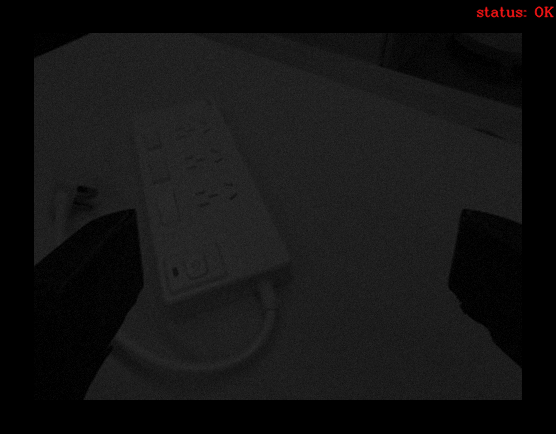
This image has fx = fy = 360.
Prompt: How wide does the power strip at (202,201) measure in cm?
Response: roughly 8.5 cm

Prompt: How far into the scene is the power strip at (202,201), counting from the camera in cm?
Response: Roughly 27.3 cm from the viewpoint.

